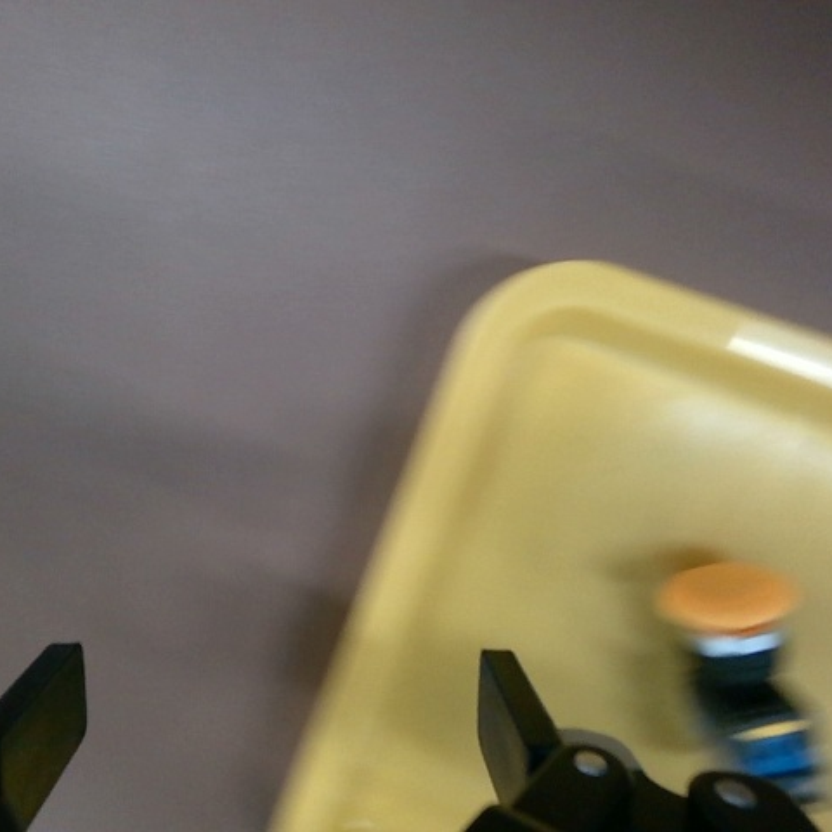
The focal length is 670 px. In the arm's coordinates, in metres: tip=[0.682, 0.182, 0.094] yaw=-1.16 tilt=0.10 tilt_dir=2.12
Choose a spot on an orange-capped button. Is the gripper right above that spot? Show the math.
Orange-capped button: pixel (735, 668)
Going straight down, the gripper lands at: (327, 541)
Gap right in the image ≈ 0.138 m
Gap up in the image ≈ -0.031 m
Image right, in the arm's axes = (cos(yaw), sin(yaw)) = (cos(-1.16), sin(-1.16)) = (0.399, -0.917)
Image up, in the arm's axes = (-sin(yaw), cos(yaw)) = (0.917, 0.399)
Move = gap right · image right + gap up · image up = 0.138 · (0.399, -0.917) + (-0.031) · (0.917, 0.399) = (0.027, -0.139) m
Goal = tip + move = (0.682, 0.182) + (0.027, -0.139) = (0.709, 0.043) m
Length of the move = √(0.027² + (-0.139)²) = 0.142 m
Lined up (within 0.02 m)? 0.142 ≥ 0.02, so no
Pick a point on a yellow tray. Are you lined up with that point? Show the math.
Yellow tray: pixel (553, 451)
Going straight down, the gripper lands at: (327, 541)
Gap right in the image ≈ 0.084 m
Gap up in the image ≈ 0.037 m
Image right, in the arm's axes = (cos(yaw), sin(yaw)) = (cos(-1.16), sin(-1.16)) = (0.399, -0.917)
Image up, in the arm's axes = (-sin(yaw), cos(yaw)) = (0.917, 0.399)
Move = gap right · image right + gap up · image up = 0.084 · (0.399, -0.917) + 0.037 · (0.917, 0.399) = (0.067, -0.062) m
Goal = tip + move = (0.682, 0.182) + (0.067, -0.062) = (0.749, 0.120) m
Length of the move = √(0.067² + (-0.062)²) = 0.091 m
Lined up (within 0.02 m)? 0.091 ≥ 0.02, so no
